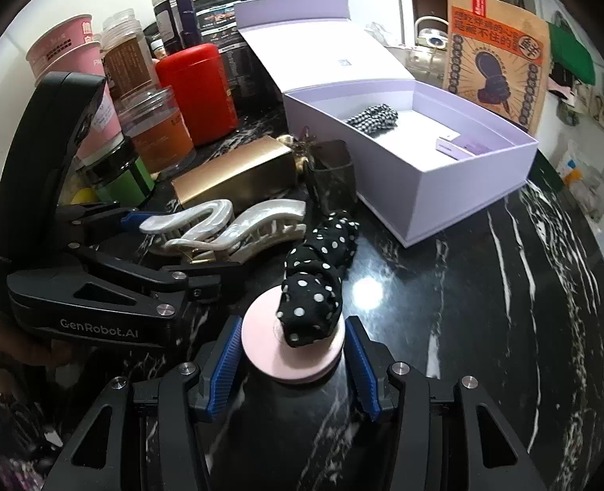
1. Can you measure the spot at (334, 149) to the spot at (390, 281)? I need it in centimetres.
10.2
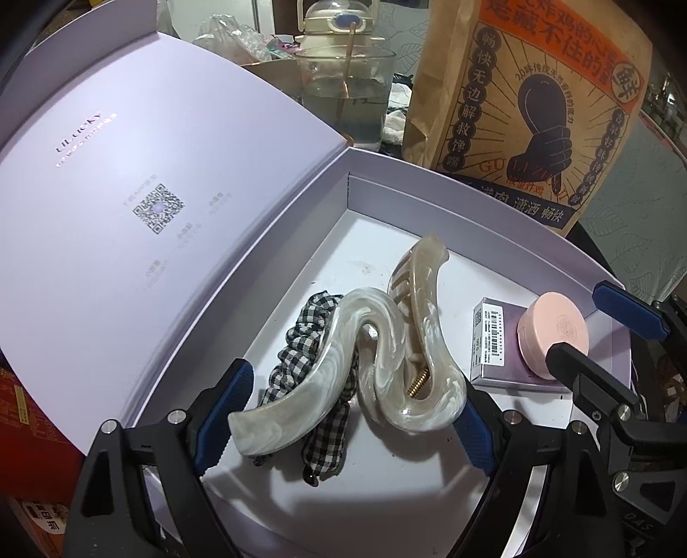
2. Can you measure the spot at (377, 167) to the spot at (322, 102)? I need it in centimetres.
11.5
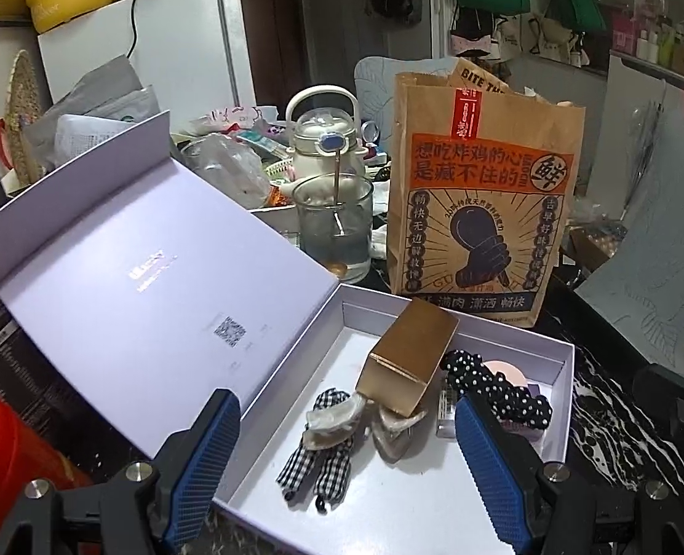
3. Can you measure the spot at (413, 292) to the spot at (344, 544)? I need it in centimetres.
22.2
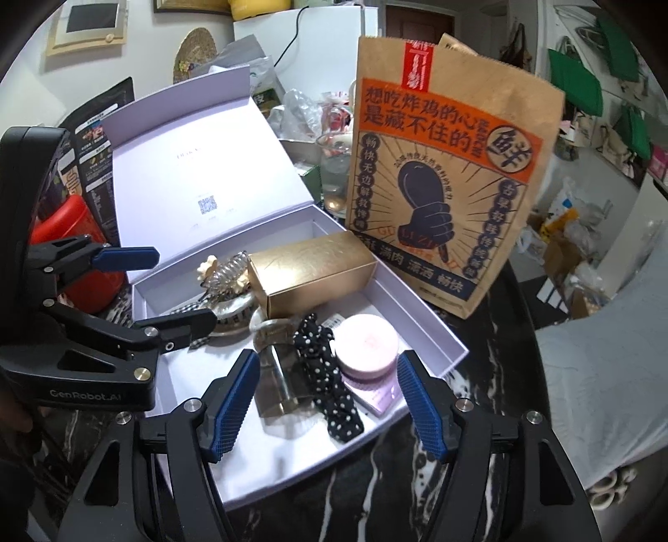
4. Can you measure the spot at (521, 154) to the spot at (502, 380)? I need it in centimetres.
19.8
